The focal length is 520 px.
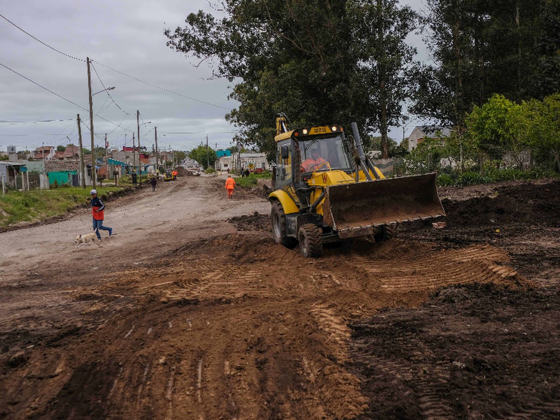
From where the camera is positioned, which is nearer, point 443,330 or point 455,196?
point 443,330

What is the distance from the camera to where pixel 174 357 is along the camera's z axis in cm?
539

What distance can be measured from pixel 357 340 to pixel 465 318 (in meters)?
1.46

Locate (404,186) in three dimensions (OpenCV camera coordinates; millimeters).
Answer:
(2368, -443, 10016)

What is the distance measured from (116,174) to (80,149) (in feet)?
38.1

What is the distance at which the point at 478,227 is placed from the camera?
14.5m

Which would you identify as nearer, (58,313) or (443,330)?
(443,330)

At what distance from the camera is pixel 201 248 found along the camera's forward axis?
13.4 meters

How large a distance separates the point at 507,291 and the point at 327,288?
2.58 m

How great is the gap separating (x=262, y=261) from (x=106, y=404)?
21.9 feet

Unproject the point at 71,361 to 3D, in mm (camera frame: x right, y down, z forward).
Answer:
(-2187, 1595, 5409)

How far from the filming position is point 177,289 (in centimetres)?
856

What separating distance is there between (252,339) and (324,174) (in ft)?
17.3

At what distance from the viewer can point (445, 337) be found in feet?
18.4

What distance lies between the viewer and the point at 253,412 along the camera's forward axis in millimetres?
4199

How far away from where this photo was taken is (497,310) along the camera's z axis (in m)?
6.53

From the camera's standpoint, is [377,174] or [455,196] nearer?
[377,174]

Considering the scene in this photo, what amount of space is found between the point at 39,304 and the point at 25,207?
59.1 ft

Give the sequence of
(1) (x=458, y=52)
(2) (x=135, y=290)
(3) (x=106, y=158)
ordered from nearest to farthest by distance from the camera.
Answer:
(2) (x=135, y=290) < (1) (x=458, y=52) < (3) (x=106, y=158)

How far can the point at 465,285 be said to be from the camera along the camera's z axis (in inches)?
310

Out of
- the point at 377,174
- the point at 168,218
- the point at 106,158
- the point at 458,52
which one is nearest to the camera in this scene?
the point at 377,174

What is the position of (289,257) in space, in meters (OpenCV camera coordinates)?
(0.20, 0.99, 10.89)

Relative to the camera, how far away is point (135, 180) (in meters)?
56.2
